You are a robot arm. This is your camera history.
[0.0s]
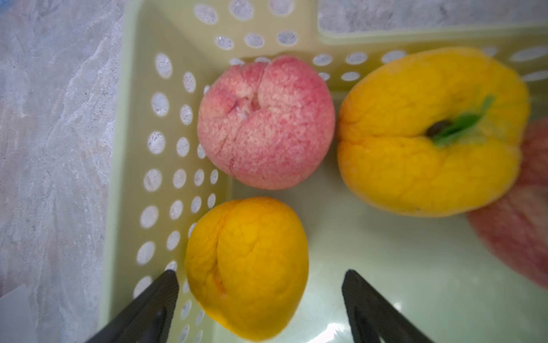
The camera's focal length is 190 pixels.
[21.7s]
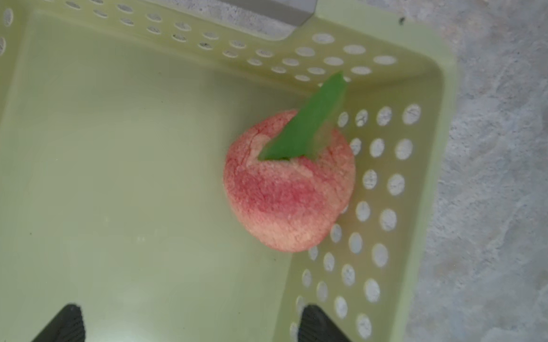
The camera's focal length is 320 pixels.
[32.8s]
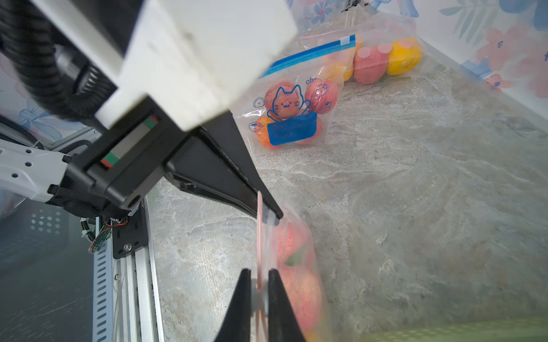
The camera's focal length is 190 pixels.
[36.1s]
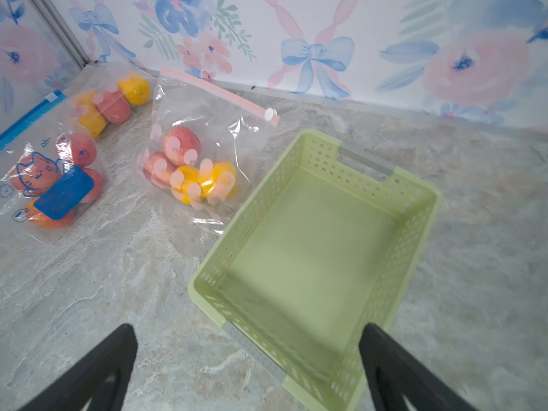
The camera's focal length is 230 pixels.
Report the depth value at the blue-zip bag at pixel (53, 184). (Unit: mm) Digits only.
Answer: 353
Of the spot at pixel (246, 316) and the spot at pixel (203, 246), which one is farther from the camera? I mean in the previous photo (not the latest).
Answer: spot at pixel (203, 246)
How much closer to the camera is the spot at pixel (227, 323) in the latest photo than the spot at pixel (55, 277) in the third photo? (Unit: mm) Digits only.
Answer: 134
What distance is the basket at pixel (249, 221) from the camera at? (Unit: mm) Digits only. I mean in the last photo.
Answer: 353
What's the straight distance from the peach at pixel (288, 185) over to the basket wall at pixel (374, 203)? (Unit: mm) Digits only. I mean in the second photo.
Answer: 41
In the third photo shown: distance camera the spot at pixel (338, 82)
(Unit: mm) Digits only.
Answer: 331
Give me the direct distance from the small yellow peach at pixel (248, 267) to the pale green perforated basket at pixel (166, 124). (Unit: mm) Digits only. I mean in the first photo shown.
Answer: 70
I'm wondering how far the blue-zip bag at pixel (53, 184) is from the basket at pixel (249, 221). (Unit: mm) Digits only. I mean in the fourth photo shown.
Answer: 338
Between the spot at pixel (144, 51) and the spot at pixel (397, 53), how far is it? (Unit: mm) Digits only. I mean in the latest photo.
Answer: 598
